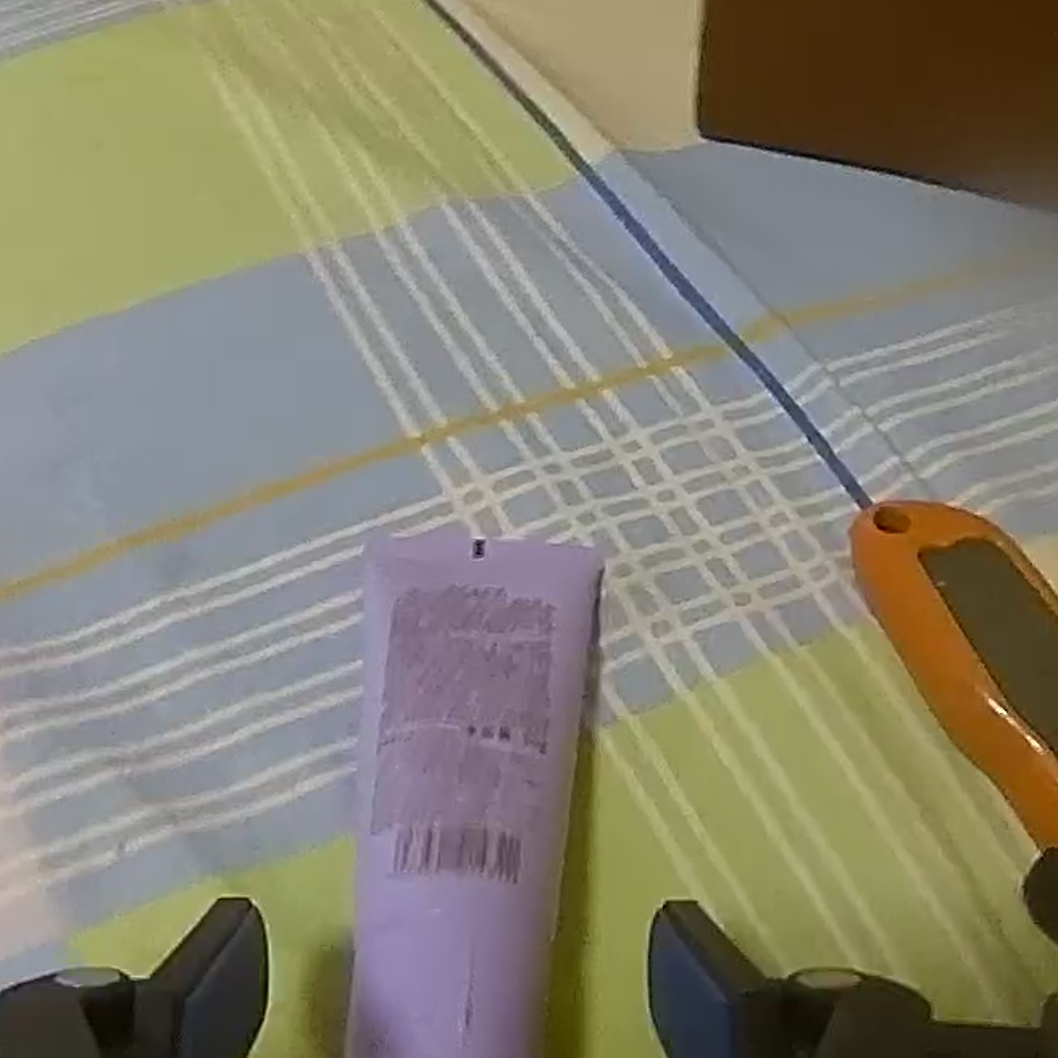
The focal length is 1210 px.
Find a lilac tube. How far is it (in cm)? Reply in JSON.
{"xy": [466, 800], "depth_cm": 18.2}
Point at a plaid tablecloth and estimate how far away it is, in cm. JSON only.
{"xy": [105, 286], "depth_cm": 28.1}
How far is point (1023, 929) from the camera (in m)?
0.188
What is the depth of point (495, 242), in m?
0.283
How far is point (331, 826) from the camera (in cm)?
20.5
